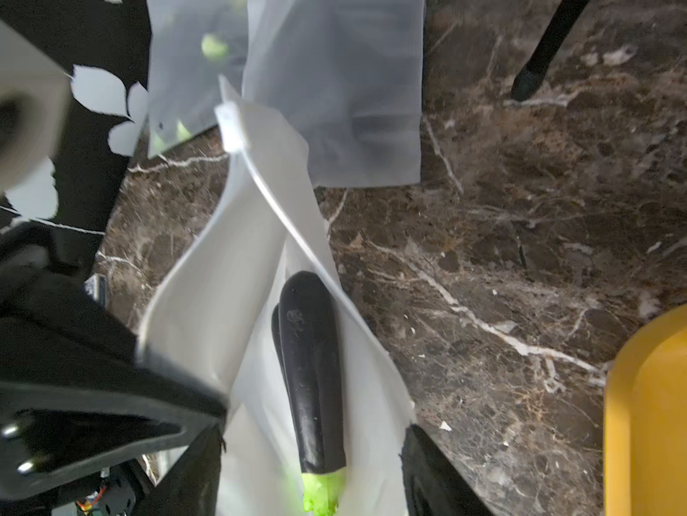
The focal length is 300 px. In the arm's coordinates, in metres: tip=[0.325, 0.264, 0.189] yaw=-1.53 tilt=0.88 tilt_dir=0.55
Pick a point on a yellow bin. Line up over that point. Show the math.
Yellow bin: pixel (646, 382)
Going straight down, the gripper lands at: (418, 394)
Error right in the image ~ 0.114 m
Error up in the image ~ 0.015 m
Image right, in the arm's axes = (cos(yaw), sin(yaw)) = (cos(-1.53), sin(-1.53)) = (0.041, -0.999)
Image up, in the arm's axes = (-sin(yaw), cos(yaw)) = (0.999, 0.041)
Move = error right * image right + error up * image up = 0.114 * (0.041, -0.999) + 0.015 * (0.999, 0.041) = (0.020, -0.113) m
Goal = tip + move = (0.325, 0.264) + (0.020, -0.113) = (0.345, 0.151) m
Distance to move = sqrt(0.020**2 + (-0.113)**2) = 0.115 m
Lined up to begin with (within 0.02 m)? 0.115 >= 0.02, so no
